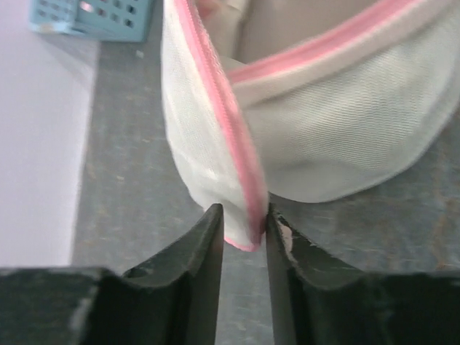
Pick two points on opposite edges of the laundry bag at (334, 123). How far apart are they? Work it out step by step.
Actual size ≈ 12.6 cm
Opposite edges: (165, 123), (446, 123)
Apparent size = 446 - 165 = 281 px
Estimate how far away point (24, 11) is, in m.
0.441
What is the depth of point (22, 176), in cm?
49.1
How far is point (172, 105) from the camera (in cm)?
13.1
